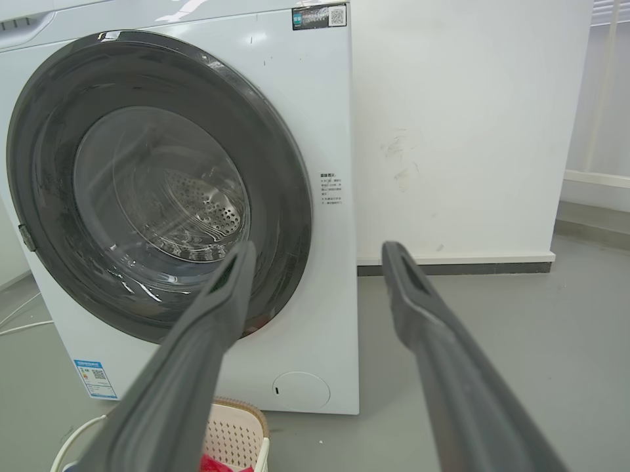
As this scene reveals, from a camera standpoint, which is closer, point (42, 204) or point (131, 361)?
point (42, 204)

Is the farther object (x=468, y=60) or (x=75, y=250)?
(x=468, y=60)

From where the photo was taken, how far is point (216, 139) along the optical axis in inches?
17.21

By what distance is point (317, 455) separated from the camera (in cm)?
60.7

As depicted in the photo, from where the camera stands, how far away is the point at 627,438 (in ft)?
1.884

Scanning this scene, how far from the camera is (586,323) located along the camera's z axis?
0.863 m

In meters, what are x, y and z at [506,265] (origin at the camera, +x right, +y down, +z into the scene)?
(0.653, 0.099, 1.110)

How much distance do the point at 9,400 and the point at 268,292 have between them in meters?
0.812

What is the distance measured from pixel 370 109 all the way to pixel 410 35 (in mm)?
215

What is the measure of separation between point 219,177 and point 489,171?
84.6cm

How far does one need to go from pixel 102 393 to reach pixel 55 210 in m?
0.442

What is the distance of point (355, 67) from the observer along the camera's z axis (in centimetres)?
92.3

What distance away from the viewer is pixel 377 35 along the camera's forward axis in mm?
882

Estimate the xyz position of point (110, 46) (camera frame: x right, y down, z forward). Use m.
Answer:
(-0.250, -0.233, 0.384)

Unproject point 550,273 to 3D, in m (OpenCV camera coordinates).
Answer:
(0.809, 0.127, 1.108)

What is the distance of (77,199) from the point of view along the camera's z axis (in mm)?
534

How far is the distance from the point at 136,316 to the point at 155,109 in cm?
34.6

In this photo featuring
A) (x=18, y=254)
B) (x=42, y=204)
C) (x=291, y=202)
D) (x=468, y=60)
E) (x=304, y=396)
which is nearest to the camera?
(x=291, y=202)

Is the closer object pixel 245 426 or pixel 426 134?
pixel 245 426

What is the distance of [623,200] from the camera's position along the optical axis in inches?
52.84

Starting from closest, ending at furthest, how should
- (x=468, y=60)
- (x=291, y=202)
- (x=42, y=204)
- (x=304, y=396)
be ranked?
(x=291, y=202) → (x=42, y=204) → (x=304, y=396) → (x=468, y=60)

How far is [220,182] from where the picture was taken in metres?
0.524

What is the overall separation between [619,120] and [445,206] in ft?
2.932
